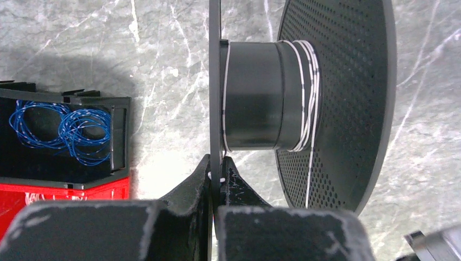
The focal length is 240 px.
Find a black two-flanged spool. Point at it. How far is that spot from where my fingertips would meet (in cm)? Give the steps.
Where the fingertips would meet: pixel (220, 159), depth: about 14.9 cm
Black two-flanged spool: pixel (346, 27), depth: about 12.5 cm
Forward = object depth - fingertip depth = 12.5 - 14.9 = -2.4 cm
Right of the fingertips: about 6.9 cm
Down from the fingertips: about -7.4 cm
Straight-line distance = sqrt(forward^2 + right^2 + down^2) = sqrt((-2.4)^2 + 6.9^2 + (-7.4)^2) = 10.4 cm
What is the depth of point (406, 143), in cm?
40.6
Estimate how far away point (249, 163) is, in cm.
39.5
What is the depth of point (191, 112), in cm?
36.5
